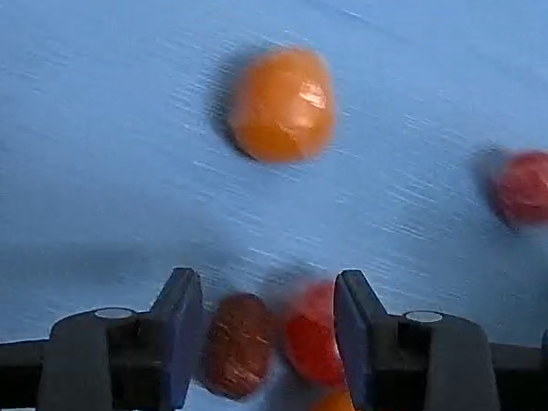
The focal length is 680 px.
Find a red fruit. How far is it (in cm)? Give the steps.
Location: (531, 189)
Endpoints: (532, 151), (532, 224)
Span in pixels = 224 - 151 = 73 px
Actual span: about 2.9 cm
Distance = focal length * actual span / span in pixels = 680 * 2.9 / 73 = 27.0 cm
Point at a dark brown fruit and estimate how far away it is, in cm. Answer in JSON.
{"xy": [244, 332], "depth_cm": 19.2}
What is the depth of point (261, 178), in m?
0.24
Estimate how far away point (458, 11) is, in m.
0.31
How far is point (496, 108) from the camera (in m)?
0.29
